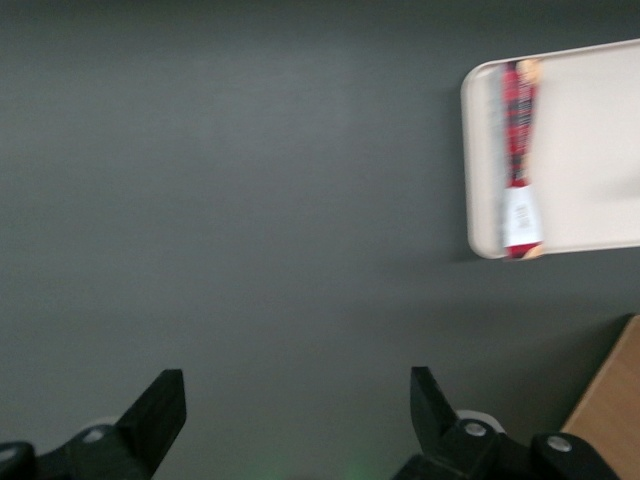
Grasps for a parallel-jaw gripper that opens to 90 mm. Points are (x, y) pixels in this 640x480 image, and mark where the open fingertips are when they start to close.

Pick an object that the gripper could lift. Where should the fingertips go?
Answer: [[498, 171], [527, 165]]

